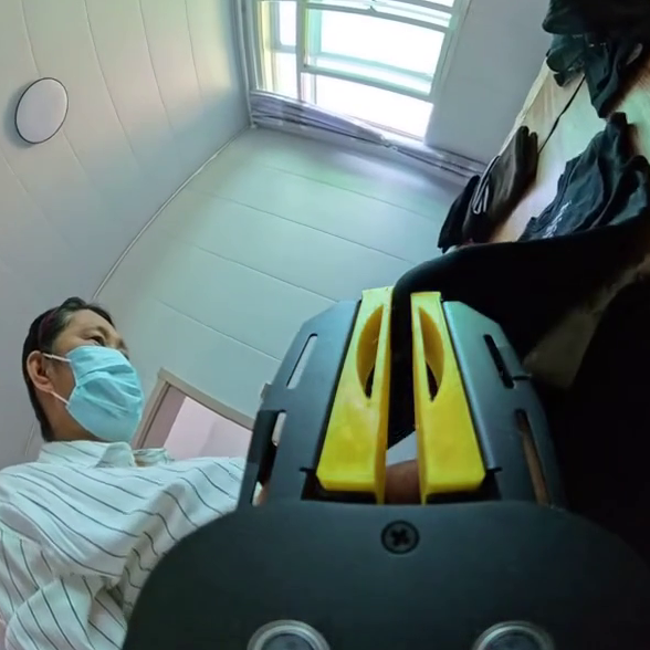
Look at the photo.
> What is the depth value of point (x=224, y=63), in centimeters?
235.1 cm.
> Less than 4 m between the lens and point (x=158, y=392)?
Yes.
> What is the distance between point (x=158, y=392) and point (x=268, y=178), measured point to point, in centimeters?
208.3 cm.
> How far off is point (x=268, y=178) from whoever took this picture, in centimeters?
280.5 cm.
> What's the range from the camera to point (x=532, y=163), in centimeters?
78.6 cm.
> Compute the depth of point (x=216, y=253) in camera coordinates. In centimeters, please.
253.1 cm.
